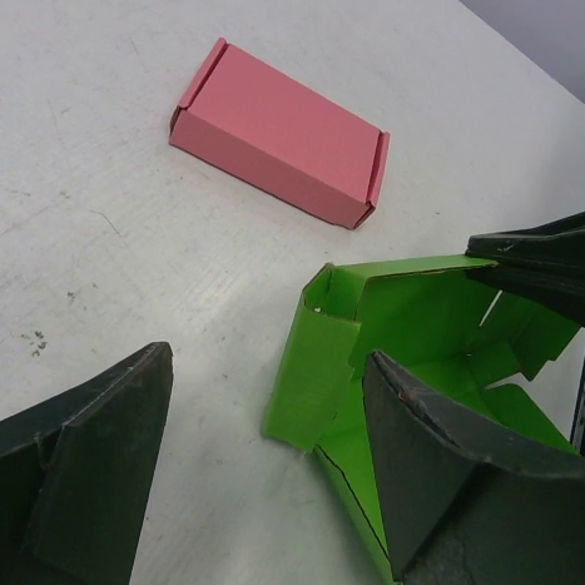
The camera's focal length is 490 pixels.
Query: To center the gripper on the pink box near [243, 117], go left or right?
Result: left
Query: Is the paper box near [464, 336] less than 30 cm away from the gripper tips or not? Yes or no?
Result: yes
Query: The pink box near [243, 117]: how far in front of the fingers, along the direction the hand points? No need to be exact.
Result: approx. 0.19 m
